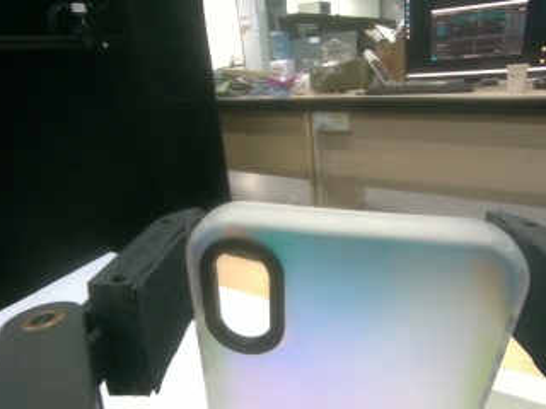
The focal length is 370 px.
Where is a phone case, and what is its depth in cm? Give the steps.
Location: (398, 287)
Endpoints: (195, 305), (521, 305)
Size in the image = 521 − 195 = 326 px
Actual size ≈ 7.1 cm
Depth = focal length × actual size ÷ size in the image = 370 × 7.1 ÷ 326 = 8.1 cm
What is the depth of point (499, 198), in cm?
150.7
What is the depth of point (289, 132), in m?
1.812
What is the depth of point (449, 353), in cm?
8.3
